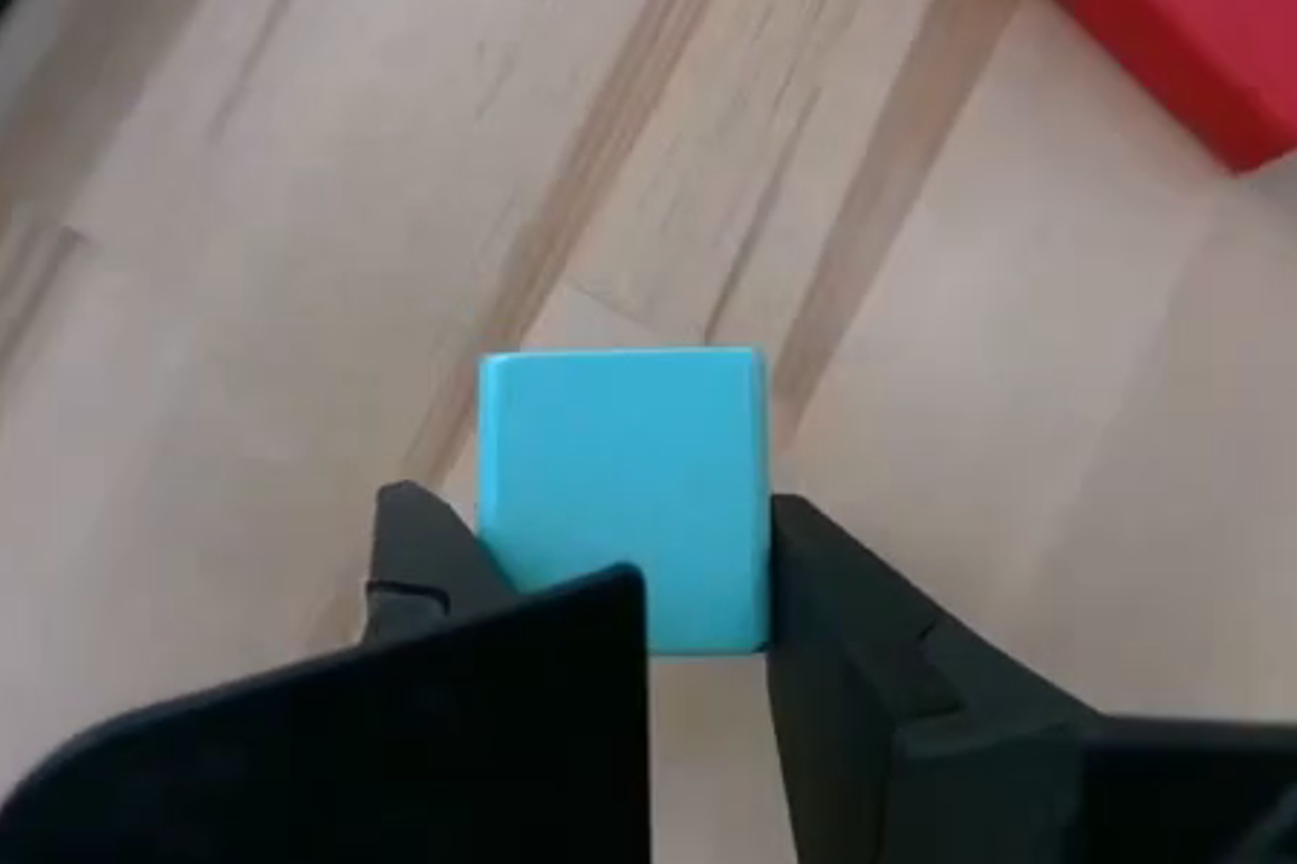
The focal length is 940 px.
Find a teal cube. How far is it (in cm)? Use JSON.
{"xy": [622, 432], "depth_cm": 9.3}
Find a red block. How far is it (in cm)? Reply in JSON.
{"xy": [1246, 15], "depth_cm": 13.8}
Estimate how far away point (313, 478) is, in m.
0.138
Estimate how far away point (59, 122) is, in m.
0.141
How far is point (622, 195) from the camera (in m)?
0.144
